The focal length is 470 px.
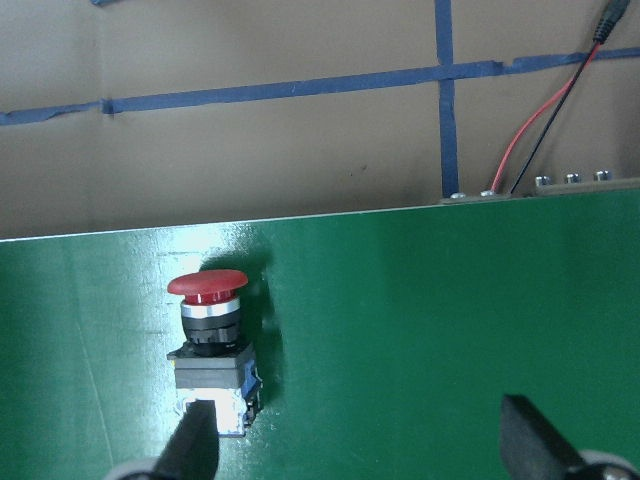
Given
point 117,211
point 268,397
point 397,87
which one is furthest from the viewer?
point 117,211

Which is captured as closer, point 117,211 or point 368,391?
point 368,391

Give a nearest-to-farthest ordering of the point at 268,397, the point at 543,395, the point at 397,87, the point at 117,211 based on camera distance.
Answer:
the point at 543,395 < the point at 268,397 < the point at 397,87 < the point at 117,211

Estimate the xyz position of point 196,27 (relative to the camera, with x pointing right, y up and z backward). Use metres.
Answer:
(-0.087, 0.148, -0.323)

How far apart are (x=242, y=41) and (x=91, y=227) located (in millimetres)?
171

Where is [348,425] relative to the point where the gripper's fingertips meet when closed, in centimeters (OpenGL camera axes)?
(0.2, -3.8, -8.0)

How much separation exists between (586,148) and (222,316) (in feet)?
0.78

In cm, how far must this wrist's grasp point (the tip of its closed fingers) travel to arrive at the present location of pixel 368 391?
8.2

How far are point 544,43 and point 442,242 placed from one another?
0.517 ft

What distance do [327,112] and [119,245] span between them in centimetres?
15.5

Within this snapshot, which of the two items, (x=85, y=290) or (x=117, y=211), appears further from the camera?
(x=117, y=211)

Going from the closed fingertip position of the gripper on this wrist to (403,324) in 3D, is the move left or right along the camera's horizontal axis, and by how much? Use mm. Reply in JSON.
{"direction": "right", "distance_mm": 29}

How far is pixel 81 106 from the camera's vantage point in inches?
13.28

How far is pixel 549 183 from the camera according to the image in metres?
0.29

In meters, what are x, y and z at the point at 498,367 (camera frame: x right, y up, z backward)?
(0.087, -0.063, -0.229)

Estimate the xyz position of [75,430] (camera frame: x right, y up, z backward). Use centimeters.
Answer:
(-14.1, -10.9, -26.4)

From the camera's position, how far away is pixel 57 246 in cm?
26.3

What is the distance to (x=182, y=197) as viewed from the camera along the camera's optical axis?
326 mm

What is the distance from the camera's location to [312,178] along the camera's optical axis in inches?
12.29

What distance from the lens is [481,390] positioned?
0.755 ft

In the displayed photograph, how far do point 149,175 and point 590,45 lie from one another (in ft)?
0.98

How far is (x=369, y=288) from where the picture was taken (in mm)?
238

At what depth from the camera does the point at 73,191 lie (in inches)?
13.34

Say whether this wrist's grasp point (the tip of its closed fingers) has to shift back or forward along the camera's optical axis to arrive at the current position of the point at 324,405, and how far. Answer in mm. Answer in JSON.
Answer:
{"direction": "forward", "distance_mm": 82}

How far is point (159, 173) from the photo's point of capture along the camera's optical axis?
0.33 m

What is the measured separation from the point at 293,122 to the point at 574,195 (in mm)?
177

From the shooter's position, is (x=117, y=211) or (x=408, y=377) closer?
(x=408, y=377)
